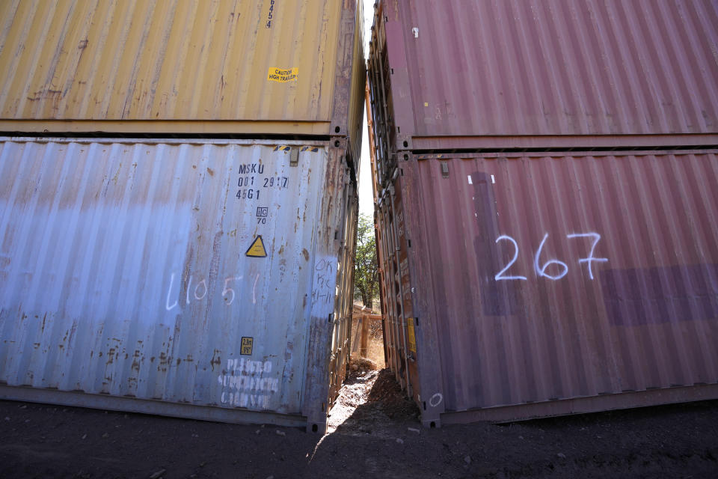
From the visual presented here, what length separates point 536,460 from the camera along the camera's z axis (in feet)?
9.18

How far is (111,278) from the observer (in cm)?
350

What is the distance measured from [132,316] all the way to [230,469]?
6.18ft

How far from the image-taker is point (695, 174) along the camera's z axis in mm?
4008

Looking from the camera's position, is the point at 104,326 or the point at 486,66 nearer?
the point at 104,326

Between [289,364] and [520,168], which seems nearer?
[289,364]

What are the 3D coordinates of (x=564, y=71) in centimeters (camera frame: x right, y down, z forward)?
(272, -223, 424)

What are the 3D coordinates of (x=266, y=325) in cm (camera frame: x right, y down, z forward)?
(-94, 88, 327)

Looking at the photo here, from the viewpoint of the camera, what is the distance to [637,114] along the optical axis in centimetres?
414

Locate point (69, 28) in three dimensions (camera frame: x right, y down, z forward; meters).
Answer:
(-3.97, -2.90, 4.40)

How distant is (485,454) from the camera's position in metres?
2.88

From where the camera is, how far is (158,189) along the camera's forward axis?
3.69m

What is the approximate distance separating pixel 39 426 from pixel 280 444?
2.38m

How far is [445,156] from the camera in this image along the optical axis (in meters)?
3.83

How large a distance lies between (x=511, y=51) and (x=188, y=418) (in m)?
5.83

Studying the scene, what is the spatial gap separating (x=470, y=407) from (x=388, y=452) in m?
0.93

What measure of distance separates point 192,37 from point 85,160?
2.08 m

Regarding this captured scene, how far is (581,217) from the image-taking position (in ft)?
12.2

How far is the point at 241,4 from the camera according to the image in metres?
4.37

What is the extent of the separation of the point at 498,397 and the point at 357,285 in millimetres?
13641
